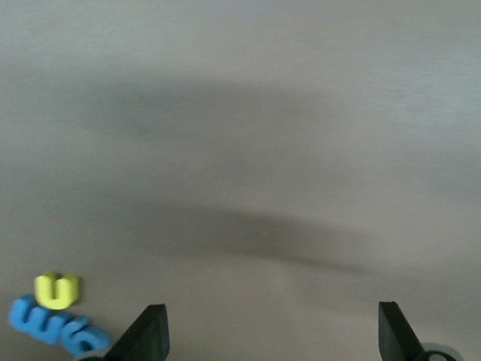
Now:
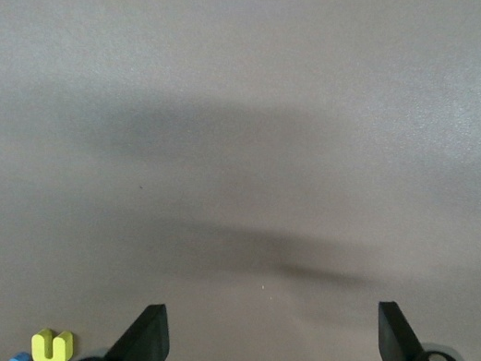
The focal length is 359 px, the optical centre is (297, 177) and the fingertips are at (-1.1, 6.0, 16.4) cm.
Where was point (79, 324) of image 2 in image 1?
[84, 268]
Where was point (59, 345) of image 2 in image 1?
[64, 287]
